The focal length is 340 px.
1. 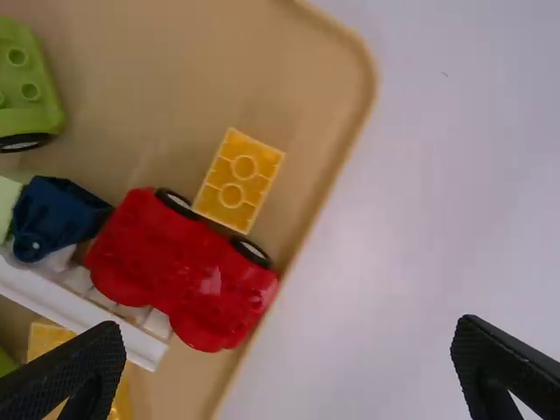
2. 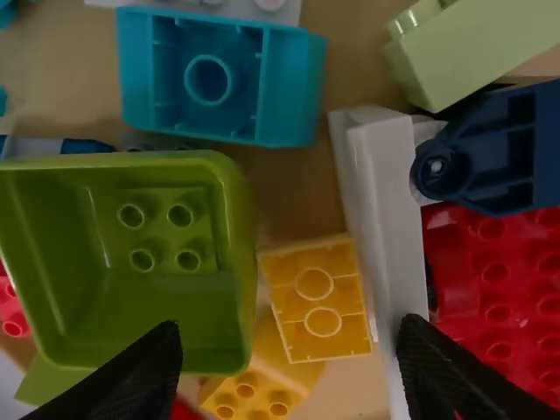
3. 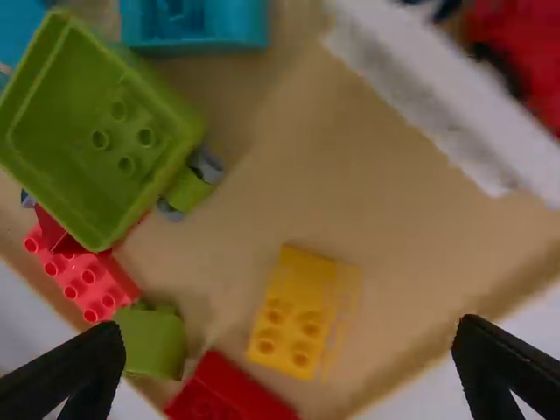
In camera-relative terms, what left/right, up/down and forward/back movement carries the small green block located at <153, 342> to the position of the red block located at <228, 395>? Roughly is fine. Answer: right by 4 cm, then down by 3 cm, then forward by 0 cm
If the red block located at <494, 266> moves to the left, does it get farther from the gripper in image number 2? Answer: no
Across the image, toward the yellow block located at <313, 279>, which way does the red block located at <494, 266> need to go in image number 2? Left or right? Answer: left
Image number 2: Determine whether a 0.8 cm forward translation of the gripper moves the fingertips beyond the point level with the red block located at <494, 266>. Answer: no
